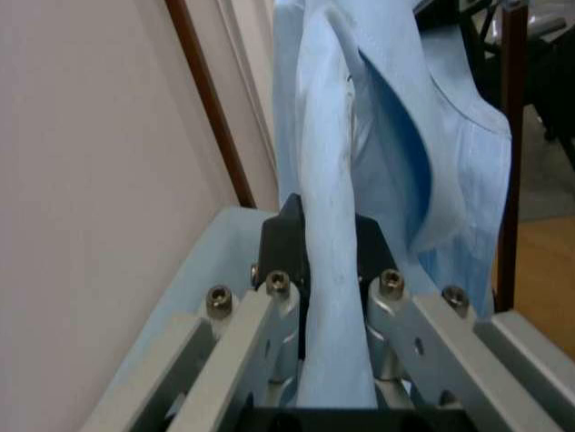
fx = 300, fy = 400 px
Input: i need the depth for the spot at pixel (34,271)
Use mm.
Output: roughly 449 mm
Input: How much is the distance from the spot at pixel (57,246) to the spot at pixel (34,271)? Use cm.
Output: roughly 4.4 cm
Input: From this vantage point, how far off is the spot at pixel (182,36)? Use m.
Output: roughly 0.839 m
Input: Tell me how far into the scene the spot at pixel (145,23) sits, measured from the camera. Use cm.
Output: roughly 72.7 cm
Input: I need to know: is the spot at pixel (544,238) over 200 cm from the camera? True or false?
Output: false
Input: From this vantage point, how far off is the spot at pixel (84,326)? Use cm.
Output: roughly 50.7 cm
